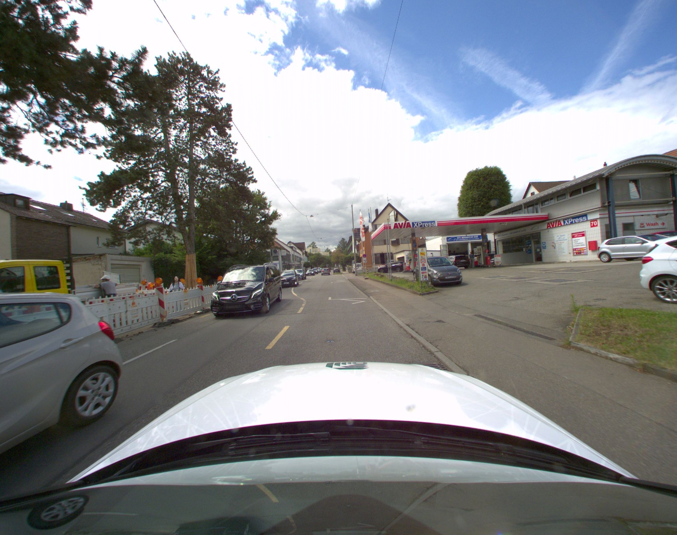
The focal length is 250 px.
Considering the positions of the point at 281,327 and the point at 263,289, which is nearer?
the point at 281,327

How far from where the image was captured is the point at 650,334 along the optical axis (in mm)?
3625

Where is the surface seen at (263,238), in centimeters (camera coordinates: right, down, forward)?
(-989, -337, 3157)

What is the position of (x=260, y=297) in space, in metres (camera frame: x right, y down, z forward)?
(-2.93, 1.09, 8.94)

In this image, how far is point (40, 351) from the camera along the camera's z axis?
2.28 meters

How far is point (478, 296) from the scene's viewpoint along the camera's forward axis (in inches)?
372

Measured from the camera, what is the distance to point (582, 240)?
1937 cm

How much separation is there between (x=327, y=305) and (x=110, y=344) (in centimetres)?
782

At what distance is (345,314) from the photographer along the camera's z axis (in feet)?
27.6

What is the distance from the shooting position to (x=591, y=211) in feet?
60.7

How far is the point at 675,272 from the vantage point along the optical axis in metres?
5.20

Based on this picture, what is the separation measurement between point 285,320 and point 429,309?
4.65m

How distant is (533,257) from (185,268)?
33642 mm

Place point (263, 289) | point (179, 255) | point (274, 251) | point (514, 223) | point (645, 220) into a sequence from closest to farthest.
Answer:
point (263, 289)
point (645, 220)
point (514, 223)
point (179, 255)
point (274, 251)

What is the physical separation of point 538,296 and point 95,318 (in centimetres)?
1019

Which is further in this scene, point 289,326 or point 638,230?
point 638,230

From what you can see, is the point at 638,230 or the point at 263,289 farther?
the point at 638,230

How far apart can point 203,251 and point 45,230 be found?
12.5 metres

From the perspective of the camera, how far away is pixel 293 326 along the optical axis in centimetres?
700

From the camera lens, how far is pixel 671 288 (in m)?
5.29

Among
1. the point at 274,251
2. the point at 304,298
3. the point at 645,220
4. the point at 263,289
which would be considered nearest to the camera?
the point at 263,289

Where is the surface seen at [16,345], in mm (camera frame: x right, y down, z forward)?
(-2764, 662, 2145)

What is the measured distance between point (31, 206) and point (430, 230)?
3733cm
